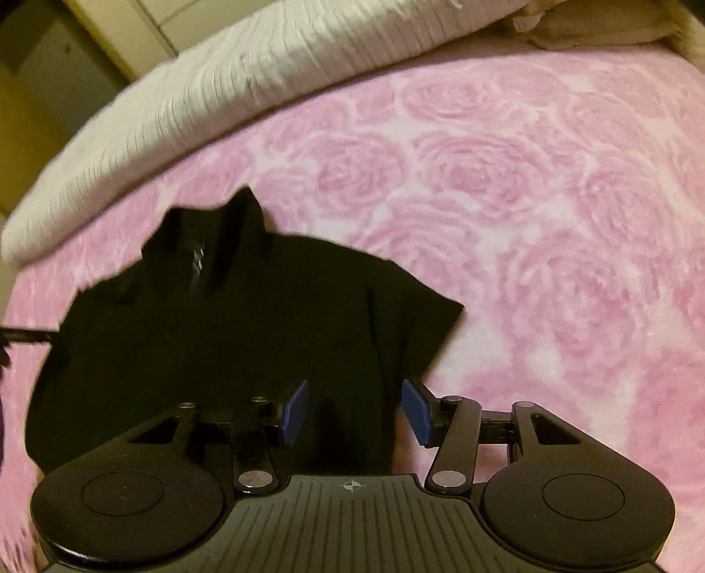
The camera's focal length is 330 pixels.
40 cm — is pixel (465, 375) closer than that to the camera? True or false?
true
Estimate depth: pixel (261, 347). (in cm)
about 20.4 cm
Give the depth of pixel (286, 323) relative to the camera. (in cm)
about 20.5 cm
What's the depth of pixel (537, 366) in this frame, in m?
about 0.174 m
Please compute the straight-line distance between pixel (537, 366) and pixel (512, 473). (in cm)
about 13.9 cm
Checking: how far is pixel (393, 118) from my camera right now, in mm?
about 283 mm
